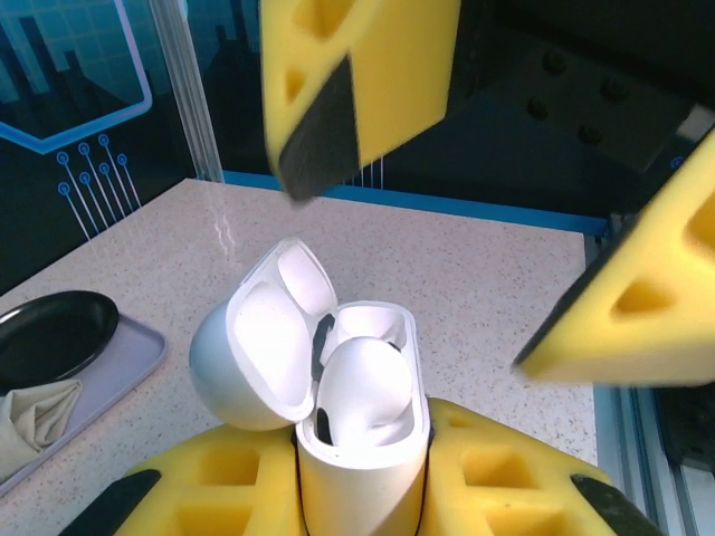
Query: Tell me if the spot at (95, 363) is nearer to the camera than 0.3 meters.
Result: No
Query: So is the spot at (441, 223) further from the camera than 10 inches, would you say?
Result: Yes
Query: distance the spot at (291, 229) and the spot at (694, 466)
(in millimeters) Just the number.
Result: 531
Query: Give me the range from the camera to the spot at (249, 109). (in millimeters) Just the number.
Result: 778
